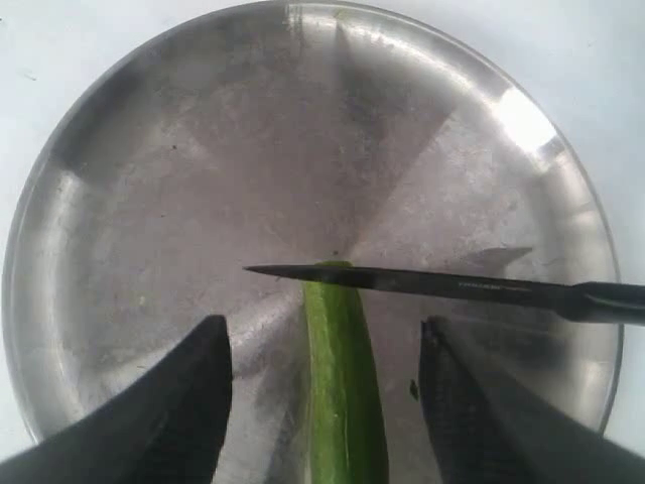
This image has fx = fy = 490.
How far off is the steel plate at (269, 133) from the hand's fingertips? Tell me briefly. Around 0.141 m to the steel plate.
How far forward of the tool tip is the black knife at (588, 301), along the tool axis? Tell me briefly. Still 0.065 m.
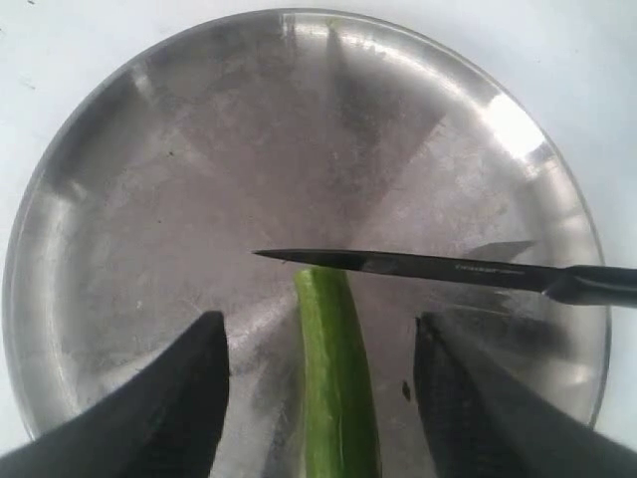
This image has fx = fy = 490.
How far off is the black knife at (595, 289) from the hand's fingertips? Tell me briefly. Around 0.117 m to the black knife at (595, 289).
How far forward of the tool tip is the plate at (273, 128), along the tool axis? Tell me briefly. Still 0.141 m.
